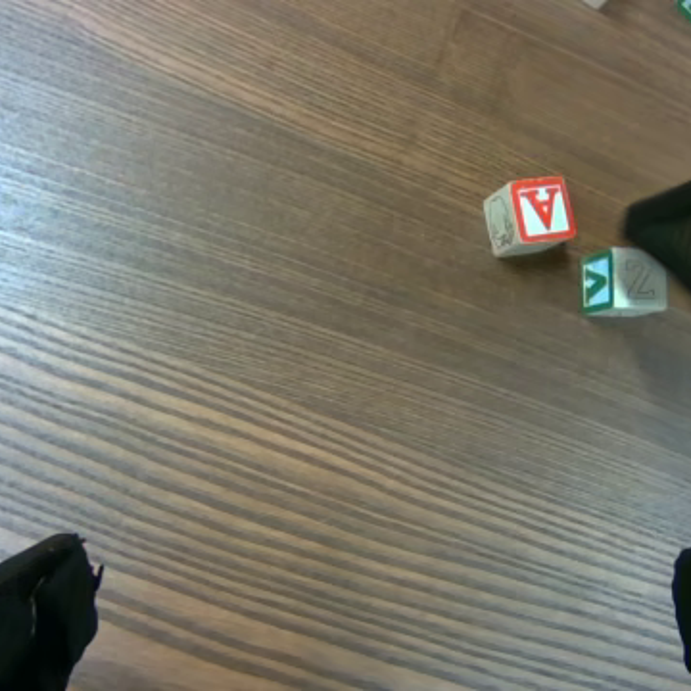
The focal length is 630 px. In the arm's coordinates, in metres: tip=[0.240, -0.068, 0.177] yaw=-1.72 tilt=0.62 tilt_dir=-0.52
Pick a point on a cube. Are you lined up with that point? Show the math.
Cube: pixel (528, 210)
Spot straight below the gripper: (283, 468)
Offset right in the picture ~ 0.104 m
Offset up in the picture ~ 0.118 m
Picture right, in the arm's axes = (cos(yaw), sin(yaw)) = (cos(-1.72), sin(-1.72)) = (-0.149, -0.989)
Picture up, in the arm's axes = (-sin(yaw), cos(yaw)) = (0.989, -0.149)
Move = offset right * picture right + offset up * picture up = 0.104 * (-0.149, -0.989) + 0.118 * (0.989, -0.149) = (0.101, -0.120) m
Target = tip + move = (0.240, -0.068) + (0.101, -0.120) = (0.341, -0.188) m
Distance to move = sqrt(0.101**2 + (-0.120)**2) = 0.157 m
Lined up (within 0.02 m)? 0.157 >= 0.02, so no
